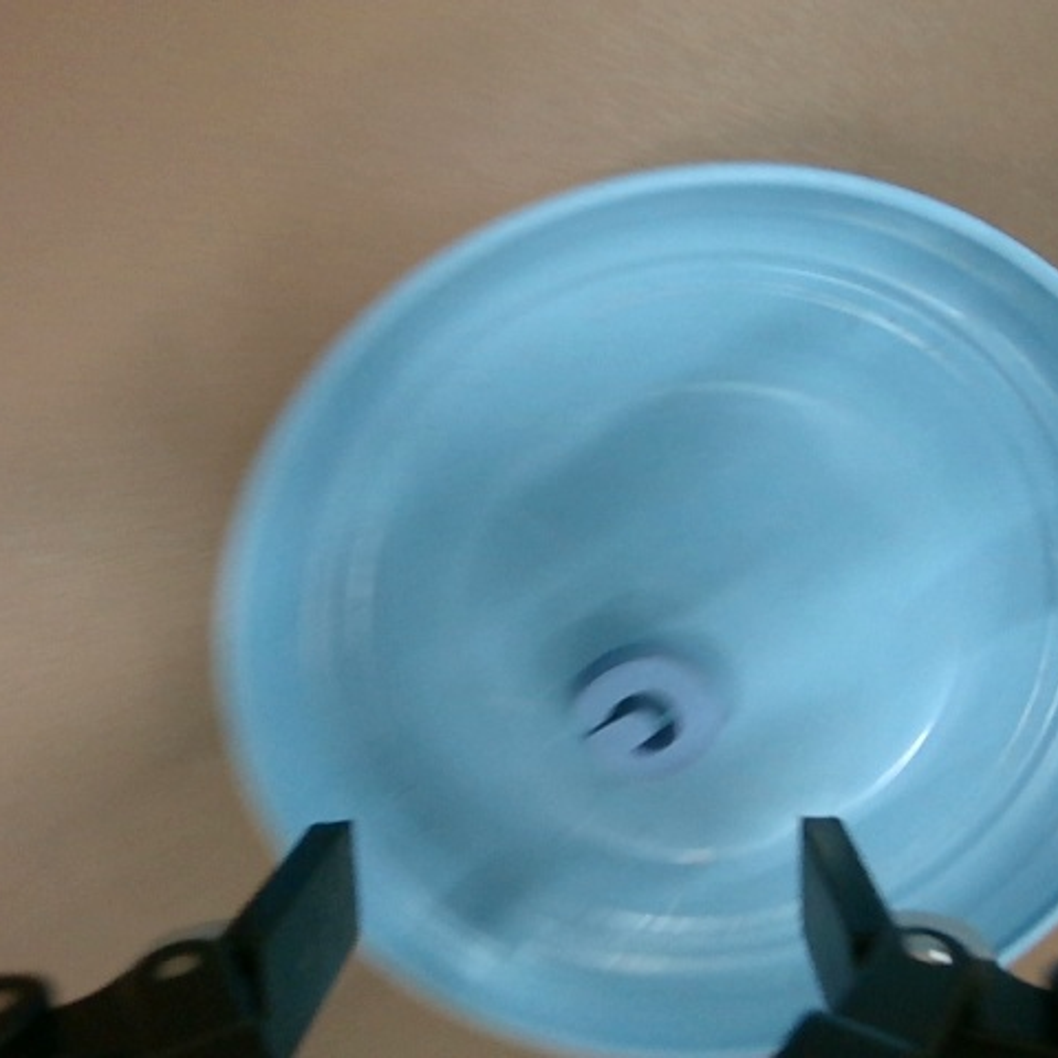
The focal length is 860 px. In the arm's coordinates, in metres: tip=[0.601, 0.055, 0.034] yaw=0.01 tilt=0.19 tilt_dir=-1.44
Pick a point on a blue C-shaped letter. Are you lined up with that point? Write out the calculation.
Blue C-shaped letter: pixel (653, 721)
Going straight down, the gripper lands at: (581, 751)
Offset right in the image ≈ 0.016 m
Offset up in the image ≈ 0.010 m
Image right, in the arm's axes = (cos(yaw), sin(yaw)) = (cos(0.01), sin(0.01)) = (1.000, 0.010)
Image up, in the arm's axes = (-sin(yaw), cos(yaw)) = (-0.010, 1.000)
Move = offset right * image right + offset up * image up = 0.016 * (1.000, 0.010) + 0.010 * (-0.010, 1.000) = (0.016, 0.010) m
New position = tip + move = (0.601, 0.055) + (0.016, 0.010) = (0.617, 0.065) m
Distance to move = sqrt(0.016^2 + 0.010^2) = 0.019 m
Lined up (within 0.02 m)? 0.019 < 0.02, so yes
